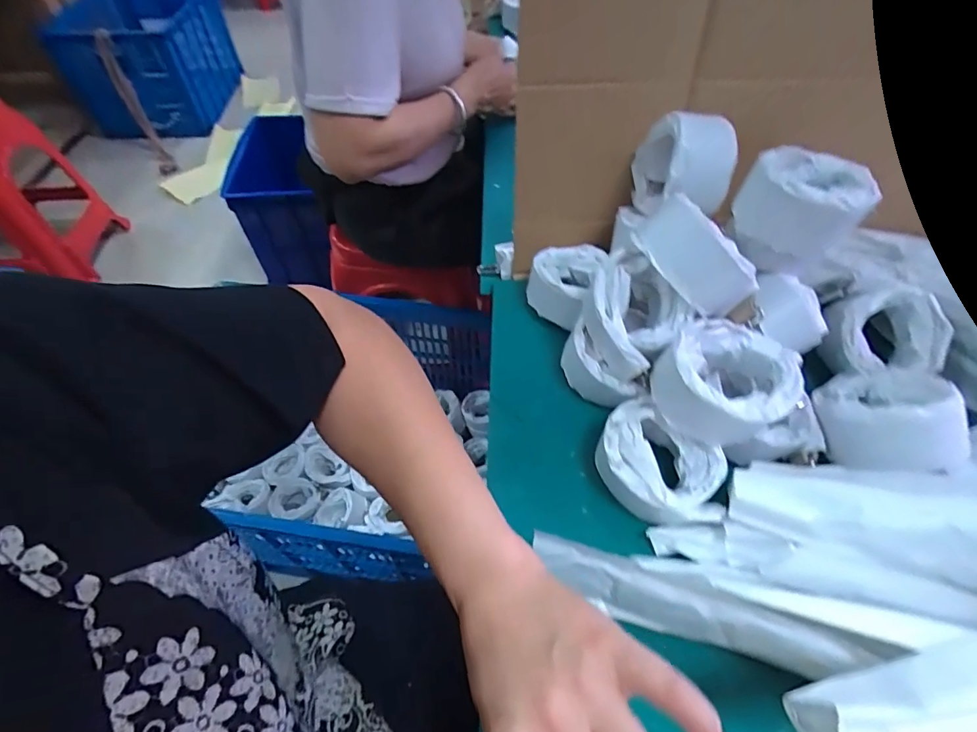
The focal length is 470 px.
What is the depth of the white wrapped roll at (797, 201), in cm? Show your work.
Edges: (732, 203), (879, 203)
Physical size ≈ 12.9 cm
Apparent size = 879 - 732 = 147 px
Distance = focal length × physical size / apparent size = 470 × 12.9 / 147 = 41.2 cm
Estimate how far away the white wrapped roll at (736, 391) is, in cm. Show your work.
Edges: (649, 383), (804, 383)
Physical size ≈ 12.3 cm
Apparent size = 804 - 649 = 155 px
Distance = focal length × physical size / apparent size = 470 × 12.3 / 155 = 37.3 cm
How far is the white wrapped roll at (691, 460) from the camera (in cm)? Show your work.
Edges: (595, 464), (728, 464)
Physical size ≈ 10.9 cm
Apparent size = 728 - 595 = 133 px
Distance = focal length × physical size / apparent size = 470 × 10.9 / 133 = 38.5 cm
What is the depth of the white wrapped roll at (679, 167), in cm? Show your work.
Edges: (630, 163), (737, 163)
Physical size ≈ 9.9 cm
Apparent size = 737 - 630 = 107 px
Distance = focal length × physical size / apparent size = 470 × 9.9 / 107 = 43.5 cm
